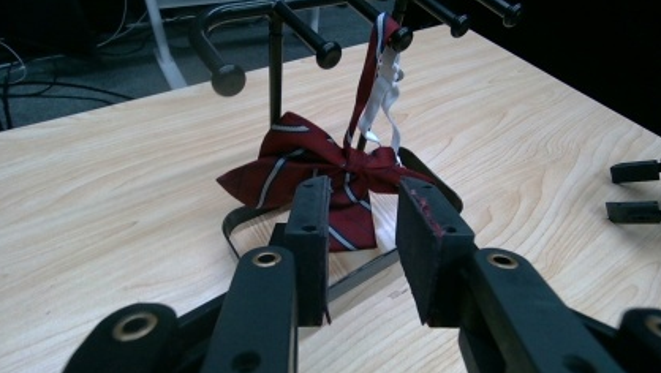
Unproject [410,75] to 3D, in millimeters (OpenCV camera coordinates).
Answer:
(118, -164, 504)

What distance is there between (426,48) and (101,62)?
5.059 feet

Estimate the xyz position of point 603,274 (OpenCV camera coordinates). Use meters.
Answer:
(0.250, 0.081, 0.311)

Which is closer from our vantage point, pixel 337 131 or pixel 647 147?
pixel 337 131

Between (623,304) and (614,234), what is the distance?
0.263ft

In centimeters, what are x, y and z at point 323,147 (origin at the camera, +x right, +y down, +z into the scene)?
(-0.5, -2.5, 22.0)

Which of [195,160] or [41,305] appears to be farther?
[195,160]

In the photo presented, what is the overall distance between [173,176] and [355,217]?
18.4cm

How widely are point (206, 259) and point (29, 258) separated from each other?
5.31 inches

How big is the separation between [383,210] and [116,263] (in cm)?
23.0

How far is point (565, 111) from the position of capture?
0.486m

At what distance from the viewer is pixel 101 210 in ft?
0.988

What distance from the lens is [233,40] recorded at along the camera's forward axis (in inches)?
68.16

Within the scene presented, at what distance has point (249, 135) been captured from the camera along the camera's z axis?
0.385 metres

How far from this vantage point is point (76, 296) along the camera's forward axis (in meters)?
0.252

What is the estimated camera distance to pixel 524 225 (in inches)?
13.41

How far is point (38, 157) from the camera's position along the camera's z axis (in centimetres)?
33.3

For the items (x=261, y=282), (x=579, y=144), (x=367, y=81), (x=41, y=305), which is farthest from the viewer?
(x=579, y=144)

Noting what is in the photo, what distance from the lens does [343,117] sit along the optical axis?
0.422 metres

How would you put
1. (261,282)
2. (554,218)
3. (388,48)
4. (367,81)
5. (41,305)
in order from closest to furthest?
(261,282), (388,48), (367,81), (41,305), (554,218)

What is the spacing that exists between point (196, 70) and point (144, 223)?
1.415m

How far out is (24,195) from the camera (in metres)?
0.304

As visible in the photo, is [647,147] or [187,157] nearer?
[187,157]
